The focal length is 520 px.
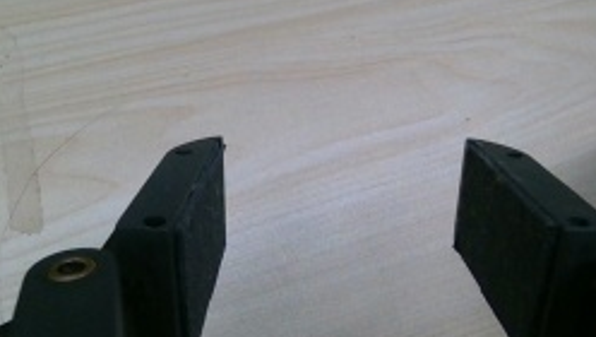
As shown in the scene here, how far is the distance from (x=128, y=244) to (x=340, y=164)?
0.104 meters

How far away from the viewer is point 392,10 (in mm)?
212

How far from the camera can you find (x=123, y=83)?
18.9 centimetres

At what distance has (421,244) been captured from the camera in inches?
6.25

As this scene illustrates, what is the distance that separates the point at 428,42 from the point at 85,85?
12.9cm

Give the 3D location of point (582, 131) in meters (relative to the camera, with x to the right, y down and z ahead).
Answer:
(0.101, -0.013, 0.183)

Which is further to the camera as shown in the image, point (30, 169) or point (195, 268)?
point (30, 169)

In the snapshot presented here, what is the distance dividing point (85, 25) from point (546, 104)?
0.577 feet

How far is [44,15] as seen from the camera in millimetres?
205

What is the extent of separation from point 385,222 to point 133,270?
0.100 m

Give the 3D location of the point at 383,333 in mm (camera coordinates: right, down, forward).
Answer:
(24, 46, 144)

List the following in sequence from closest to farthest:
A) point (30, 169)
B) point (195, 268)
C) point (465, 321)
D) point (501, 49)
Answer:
1. point (195, 268)
2. point (465, 321)
3. point (30, 169)
4. point (501, 49)

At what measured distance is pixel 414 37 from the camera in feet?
0.669

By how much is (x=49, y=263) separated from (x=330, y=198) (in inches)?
4.08

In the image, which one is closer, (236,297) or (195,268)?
(195,268)

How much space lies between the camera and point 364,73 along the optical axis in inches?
7.62

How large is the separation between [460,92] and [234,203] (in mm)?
92

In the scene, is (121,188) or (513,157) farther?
(121,188)

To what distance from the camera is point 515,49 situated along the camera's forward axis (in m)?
0.202

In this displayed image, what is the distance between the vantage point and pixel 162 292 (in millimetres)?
78

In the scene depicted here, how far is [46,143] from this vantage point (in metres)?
0.175

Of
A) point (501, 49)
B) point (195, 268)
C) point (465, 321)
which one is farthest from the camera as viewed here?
point (501, 49)

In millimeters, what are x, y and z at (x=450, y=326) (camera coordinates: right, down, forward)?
(43, 45, 146)
